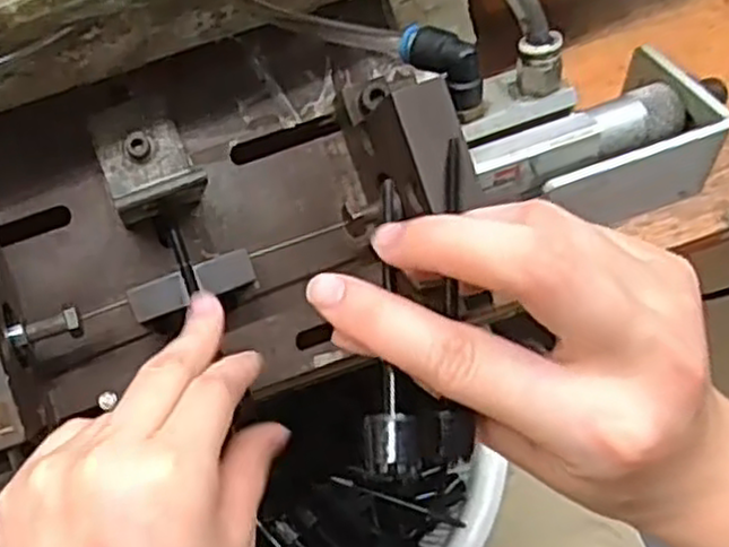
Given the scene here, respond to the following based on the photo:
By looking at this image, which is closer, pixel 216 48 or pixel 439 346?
pixel 439 346

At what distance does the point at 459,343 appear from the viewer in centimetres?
21.6

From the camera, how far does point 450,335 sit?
0.22 m

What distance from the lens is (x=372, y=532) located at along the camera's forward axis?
51.0 centimetres

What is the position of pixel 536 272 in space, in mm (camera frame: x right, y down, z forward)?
(38, 0, 197)

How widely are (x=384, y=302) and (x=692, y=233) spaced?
0.24 m

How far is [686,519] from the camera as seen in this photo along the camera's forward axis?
25.8cm

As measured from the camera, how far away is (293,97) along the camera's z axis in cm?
34.9

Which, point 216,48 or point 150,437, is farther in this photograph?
point 216,48

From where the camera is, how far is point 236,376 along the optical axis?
26.8 cm

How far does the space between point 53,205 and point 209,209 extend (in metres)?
0.07

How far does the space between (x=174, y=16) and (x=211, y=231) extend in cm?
10.1

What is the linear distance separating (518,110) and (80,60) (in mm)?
187

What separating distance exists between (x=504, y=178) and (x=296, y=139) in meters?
0.09

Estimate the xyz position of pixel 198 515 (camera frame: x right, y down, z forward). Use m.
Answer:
(-0.047, 0.068, 0.216)

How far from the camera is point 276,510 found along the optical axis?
1.578 ft

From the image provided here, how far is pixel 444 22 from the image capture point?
0.39 metres

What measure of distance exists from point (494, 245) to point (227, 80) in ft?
0.60

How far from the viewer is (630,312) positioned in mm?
207

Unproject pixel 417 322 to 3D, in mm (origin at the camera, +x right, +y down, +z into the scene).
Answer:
(13, 13, 219)
